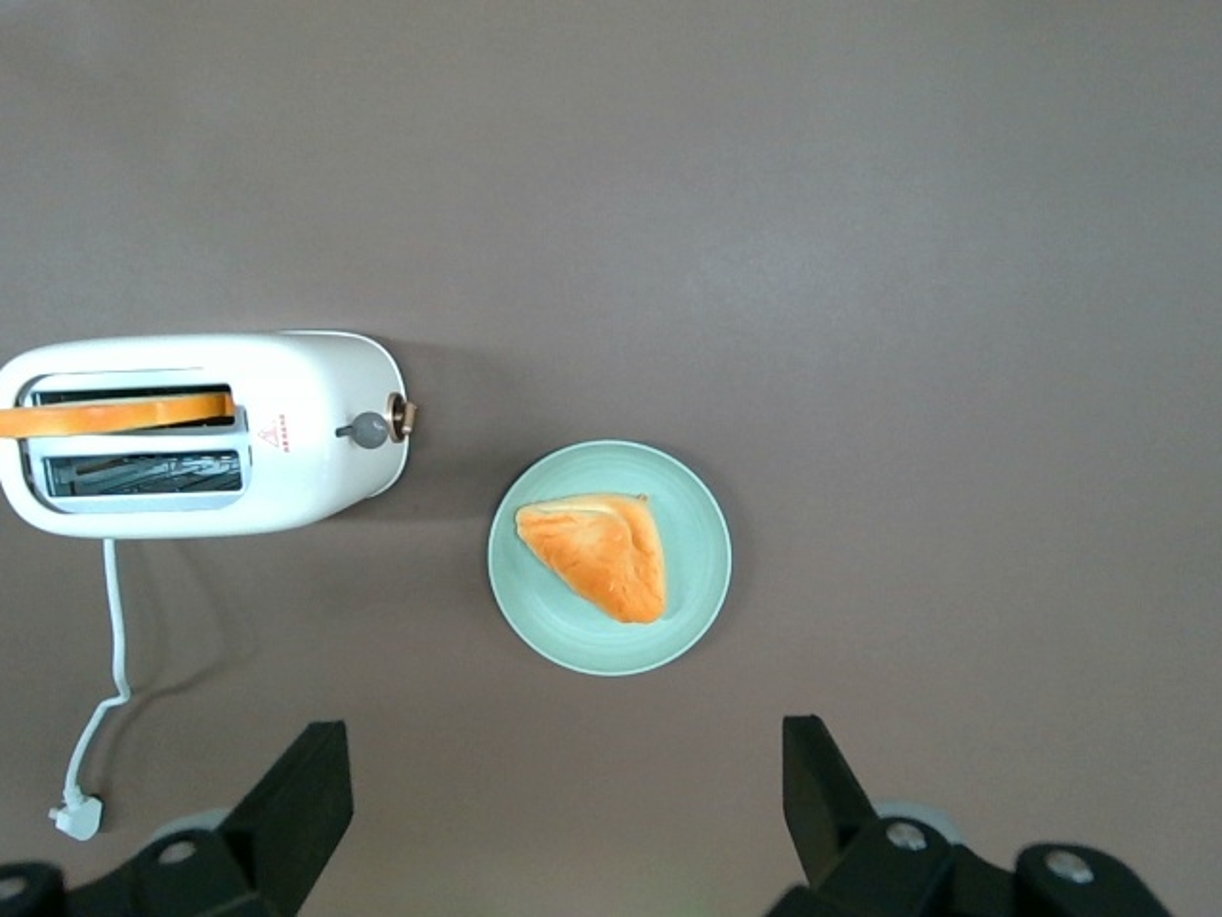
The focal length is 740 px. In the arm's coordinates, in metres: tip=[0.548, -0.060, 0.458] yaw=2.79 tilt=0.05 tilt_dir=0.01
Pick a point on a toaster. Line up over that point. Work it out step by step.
Toaster: at (312, 444)
Going straight down, the gripper lands at: (633, 446)
Gap right in the picture ≈ -0.195 m
Gap up in the picture ≈ 0.022 m
Picture right, in the arm's axes = (cos(yaw), sin(yaw)) = (cos(2.79), sin(2.79)) = (-0.939, 0.344)
Picture up, in the arm's axes = (-sin(yaw), cos(yaw)) = (-0.344, -0.939)
Move = gap right · picture right + gap up · picture up = -0.195 · (-0.939, 0.344) + 0.022 · (-0.344, -0.939) = (0.176, -0.088) m
Target = tip + move = (0.548, -0.060) + (0.176, -0.088) = (0.724, -0.148) m
Length of the move = √(0.176² + (-0.088)²) = 0.197 m
Lined up before the move (within 0.02 m)? 0.197 ≥ 0.02, so no
